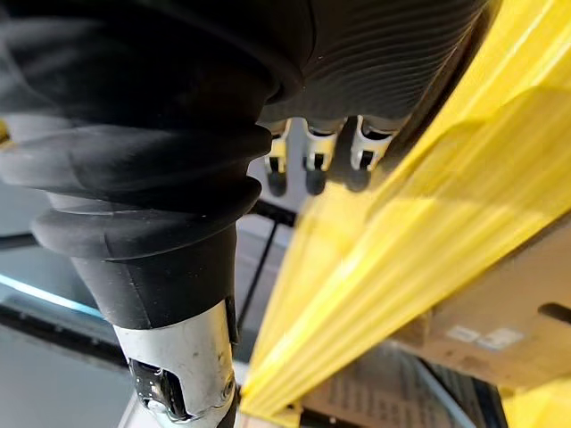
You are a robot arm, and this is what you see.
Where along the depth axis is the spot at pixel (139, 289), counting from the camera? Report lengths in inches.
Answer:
about 2.7 inches
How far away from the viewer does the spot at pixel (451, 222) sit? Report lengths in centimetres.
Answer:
about 12.3 centimetres
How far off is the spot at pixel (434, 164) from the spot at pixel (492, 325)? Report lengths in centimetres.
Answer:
about 46.6 centimetres
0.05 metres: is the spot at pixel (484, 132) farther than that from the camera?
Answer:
yes
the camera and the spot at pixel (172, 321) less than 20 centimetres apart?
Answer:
yes
